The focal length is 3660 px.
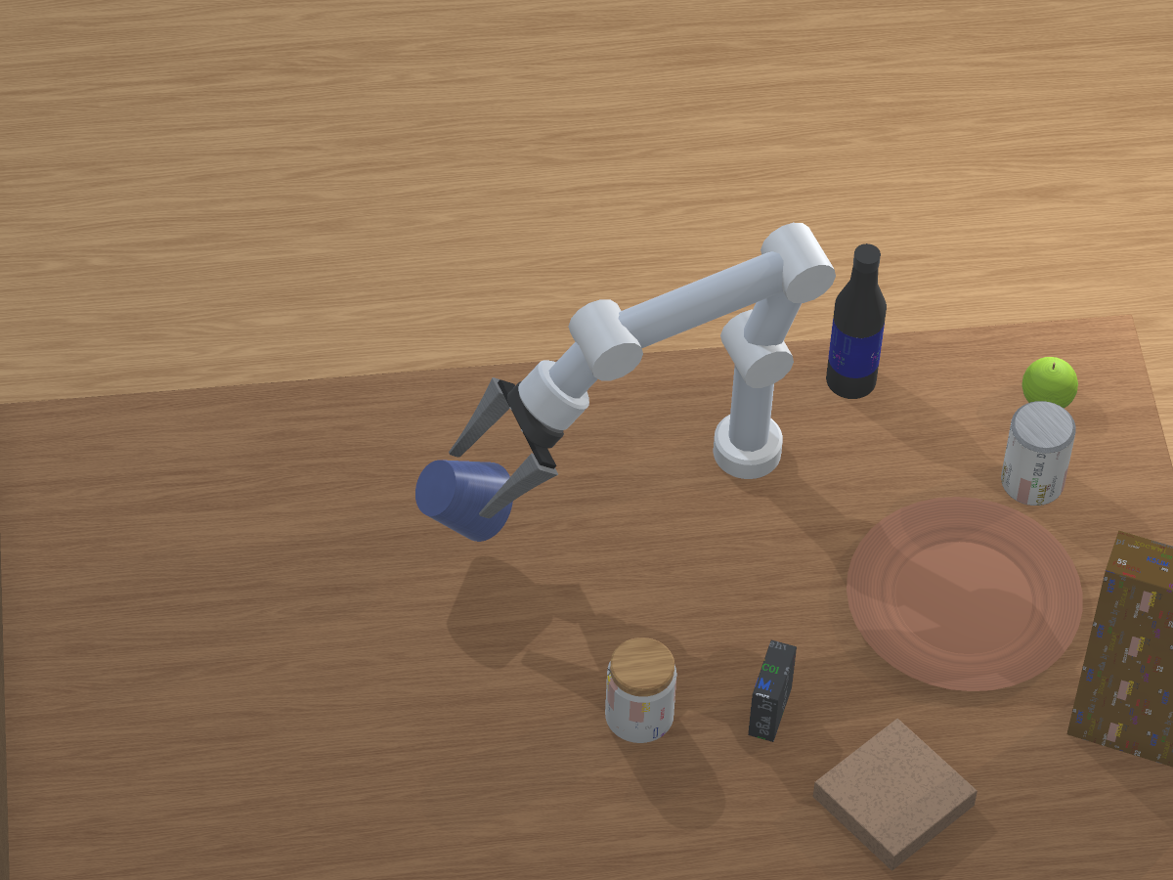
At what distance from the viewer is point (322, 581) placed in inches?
163.45

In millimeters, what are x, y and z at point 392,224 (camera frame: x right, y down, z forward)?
(-284, -315, 5348)

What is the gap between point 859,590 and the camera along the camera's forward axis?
4.145 meters

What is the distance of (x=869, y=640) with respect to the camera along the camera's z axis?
4.101 metres

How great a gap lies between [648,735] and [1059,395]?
0.668 m

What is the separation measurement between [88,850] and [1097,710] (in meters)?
1.104

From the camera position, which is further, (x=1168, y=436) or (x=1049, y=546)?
(x=1168, y=436)

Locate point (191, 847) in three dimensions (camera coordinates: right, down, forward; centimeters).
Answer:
(-42.5, 43.8, 393.8)

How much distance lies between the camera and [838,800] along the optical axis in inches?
155.67

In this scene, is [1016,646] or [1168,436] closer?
[1016,646]

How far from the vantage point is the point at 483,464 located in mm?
4098

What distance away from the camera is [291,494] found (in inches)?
166.31

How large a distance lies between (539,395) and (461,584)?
0.280 m

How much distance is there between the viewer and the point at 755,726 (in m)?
4.020

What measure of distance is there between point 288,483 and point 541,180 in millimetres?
1281

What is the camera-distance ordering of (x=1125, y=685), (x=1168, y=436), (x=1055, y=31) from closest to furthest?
(x=1125, y=685)
(x=1168, y=436)
(x=1055, y=31)

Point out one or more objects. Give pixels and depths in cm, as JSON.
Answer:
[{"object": "bottle", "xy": [857, 329], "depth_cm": 422.2}, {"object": "jar", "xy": [640, 690], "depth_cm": 394.6}]

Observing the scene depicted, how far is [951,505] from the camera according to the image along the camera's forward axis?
166.11 inches
